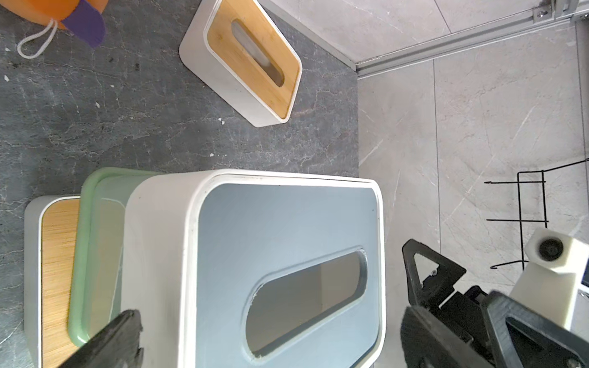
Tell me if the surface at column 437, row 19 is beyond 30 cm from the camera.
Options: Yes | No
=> Yes
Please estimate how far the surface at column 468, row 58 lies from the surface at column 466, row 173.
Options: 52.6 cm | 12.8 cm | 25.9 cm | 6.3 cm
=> 25.9 cm
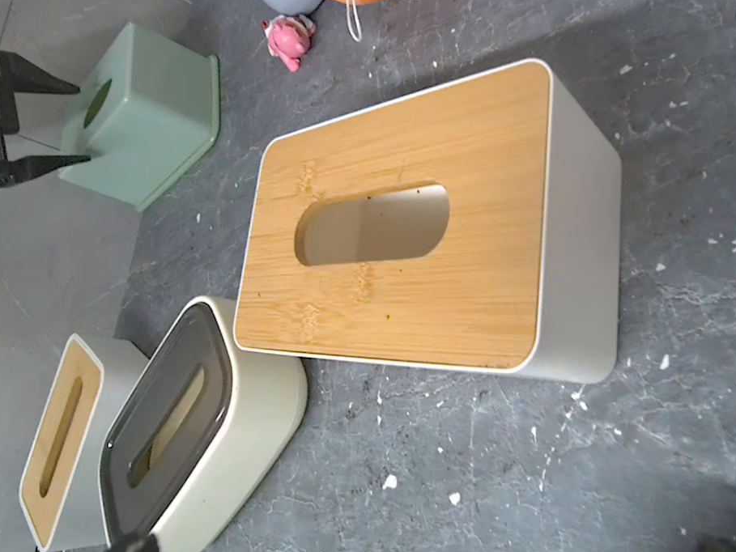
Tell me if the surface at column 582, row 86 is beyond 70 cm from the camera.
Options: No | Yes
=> No
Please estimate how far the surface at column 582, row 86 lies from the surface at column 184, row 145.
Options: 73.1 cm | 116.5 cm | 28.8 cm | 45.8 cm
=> 45.8 cm
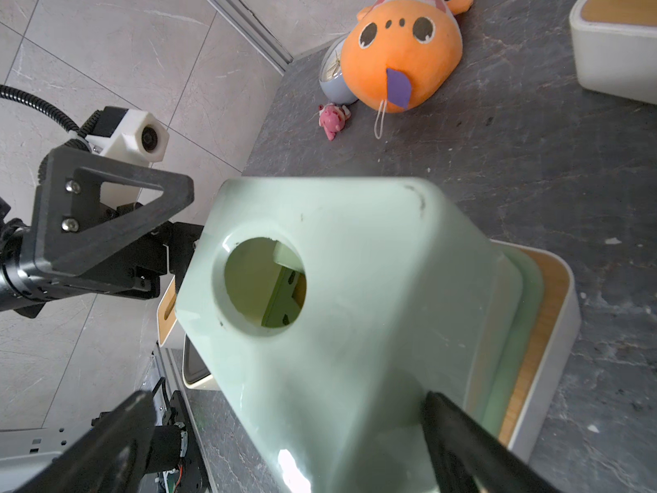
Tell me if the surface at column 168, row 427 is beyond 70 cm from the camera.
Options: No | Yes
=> No
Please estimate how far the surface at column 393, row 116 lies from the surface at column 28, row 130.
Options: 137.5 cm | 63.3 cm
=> 63.3 cm
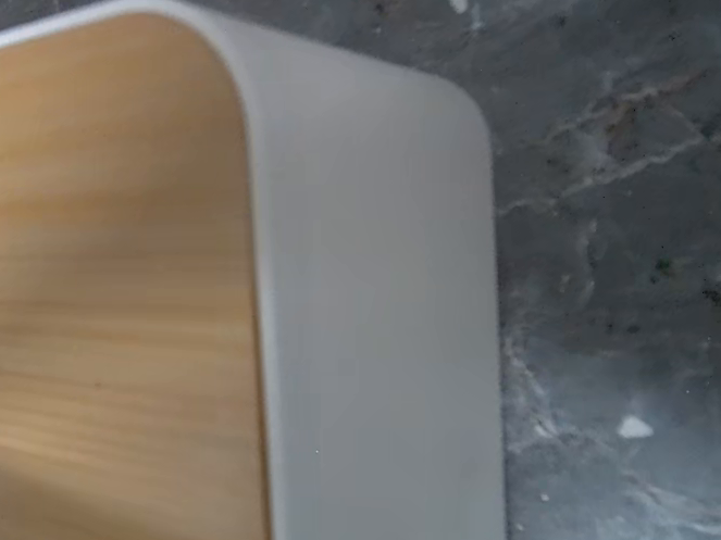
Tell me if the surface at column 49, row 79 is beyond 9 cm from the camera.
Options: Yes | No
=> No
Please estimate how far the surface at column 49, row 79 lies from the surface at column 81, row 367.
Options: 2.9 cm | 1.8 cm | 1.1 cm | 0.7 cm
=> 2.9 cm
